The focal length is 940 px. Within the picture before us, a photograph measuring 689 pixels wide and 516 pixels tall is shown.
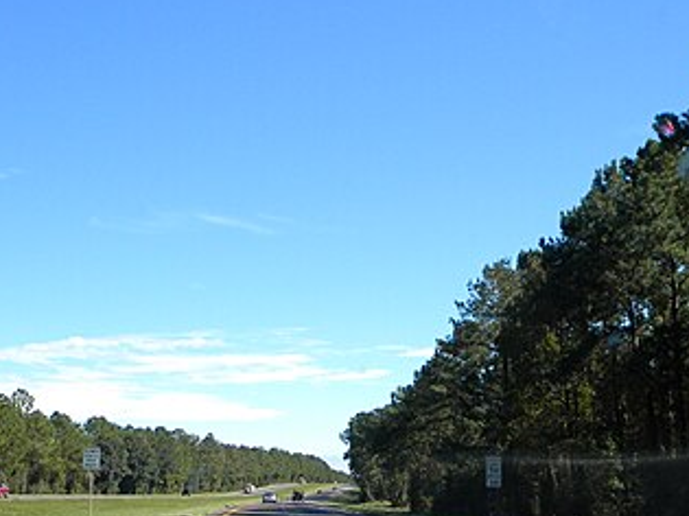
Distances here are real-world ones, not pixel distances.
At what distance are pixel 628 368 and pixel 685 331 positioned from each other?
4886 millimetres

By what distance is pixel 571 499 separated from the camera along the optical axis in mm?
54112

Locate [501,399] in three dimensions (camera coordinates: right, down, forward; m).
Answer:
(11.34, 10.24, 68.76)

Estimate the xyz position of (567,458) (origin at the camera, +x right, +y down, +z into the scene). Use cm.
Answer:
(1303, 1176, 5585)

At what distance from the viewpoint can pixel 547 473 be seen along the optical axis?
63.1 meters

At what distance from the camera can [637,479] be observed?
140ft

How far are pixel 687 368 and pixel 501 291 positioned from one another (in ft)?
77.0

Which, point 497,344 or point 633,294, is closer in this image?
point 633,294

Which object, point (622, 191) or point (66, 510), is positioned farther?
point (66, 510)

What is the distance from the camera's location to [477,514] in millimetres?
69939

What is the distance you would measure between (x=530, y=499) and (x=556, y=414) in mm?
6802

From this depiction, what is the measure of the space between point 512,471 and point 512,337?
1200cm

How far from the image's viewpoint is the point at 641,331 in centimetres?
4795

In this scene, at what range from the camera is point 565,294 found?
142 ft

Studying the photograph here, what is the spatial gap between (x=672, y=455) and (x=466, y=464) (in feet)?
117

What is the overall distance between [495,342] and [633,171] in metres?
25.0

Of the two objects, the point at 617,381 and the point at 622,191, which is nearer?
the point at 622,191

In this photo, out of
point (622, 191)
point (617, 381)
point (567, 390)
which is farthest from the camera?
point (567, 390)

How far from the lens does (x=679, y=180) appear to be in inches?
1635

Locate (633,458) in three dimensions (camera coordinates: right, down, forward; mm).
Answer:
(13949, 9731, 46386)

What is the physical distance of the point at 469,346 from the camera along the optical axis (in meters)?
71.7

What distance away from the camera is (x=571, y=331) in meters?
54.6

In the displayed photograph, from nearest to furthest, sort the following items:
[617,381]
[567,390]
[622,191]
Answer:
[622,191], [617,381], [567,390]
